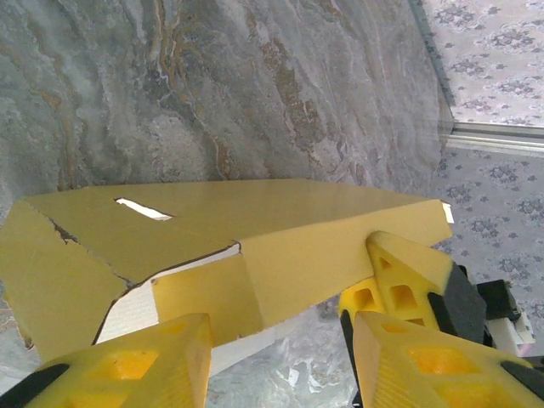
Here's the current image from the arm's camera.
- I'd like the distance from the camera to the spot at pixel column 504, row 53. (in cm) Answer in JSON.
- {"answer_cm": 48.4}
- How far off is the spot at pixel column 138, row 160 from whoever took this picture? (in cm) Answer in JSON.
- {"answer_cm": 22.2}
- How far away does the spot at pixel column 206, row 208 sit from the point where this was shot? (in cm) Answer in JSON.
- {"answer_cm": 15.7}
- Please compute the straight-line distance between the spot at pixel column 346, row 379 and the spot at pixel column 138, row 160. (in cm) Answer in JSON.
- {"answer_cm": 52.2}
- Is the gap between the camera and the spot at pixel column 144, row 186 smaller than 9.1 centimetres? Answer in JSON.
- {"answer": false}
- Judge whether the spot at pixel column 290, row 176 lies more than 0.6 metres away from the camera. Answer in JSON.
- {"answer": false}
